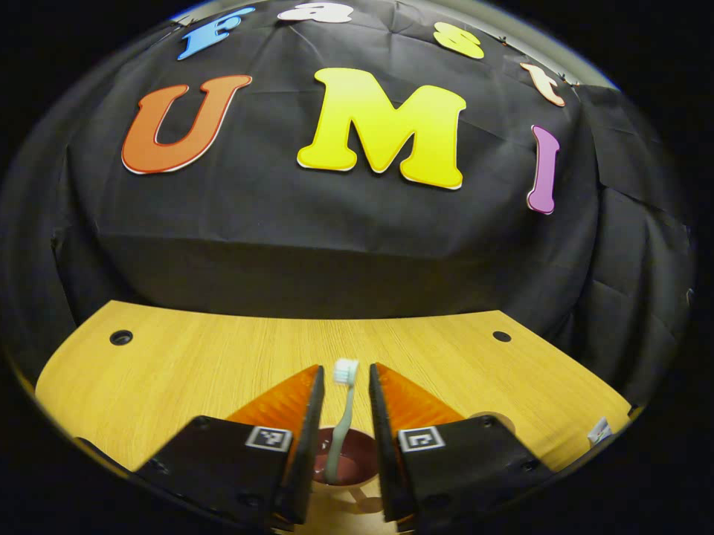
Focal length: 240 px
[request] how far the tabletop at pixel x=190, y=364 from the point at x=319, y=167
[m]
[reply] roughly 0.440 m
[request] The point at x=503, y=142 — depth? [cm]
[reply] Around 45.3 cm.
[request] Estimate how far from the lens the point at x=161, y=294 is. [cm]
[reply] About 36.7 cm.
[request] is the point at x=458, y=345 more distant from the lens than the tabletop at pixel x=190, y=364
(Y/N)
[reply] Y
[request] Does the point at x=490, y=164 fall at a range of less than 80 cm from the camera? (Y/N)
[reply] Y
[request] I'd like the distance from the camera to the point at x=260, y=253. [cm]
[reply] Roughly 40.3 cm.
